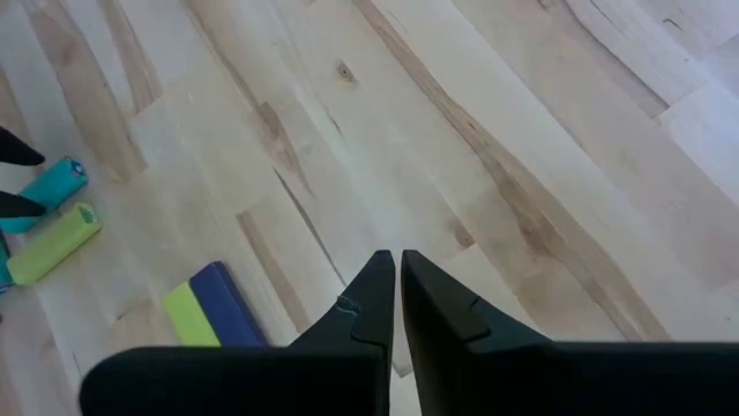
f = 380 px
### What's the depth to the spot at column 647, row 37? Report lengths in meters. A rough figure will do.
Maybe 0.24 m.

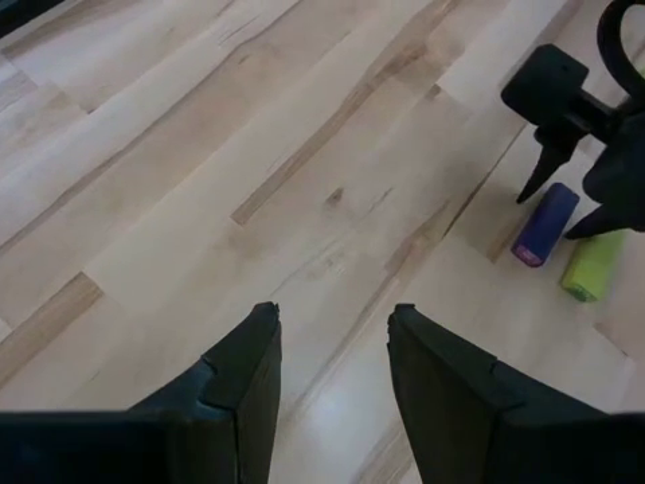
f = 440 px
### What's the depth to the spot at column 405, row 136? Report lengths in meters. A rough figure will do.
Maybe 0.37 m.

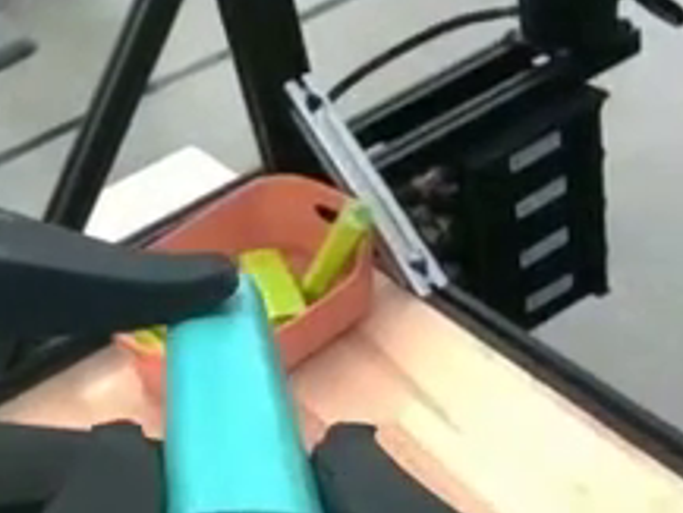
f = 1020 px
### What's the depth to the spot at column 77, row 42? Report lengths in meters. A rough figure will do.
Maybe 2.92 m.

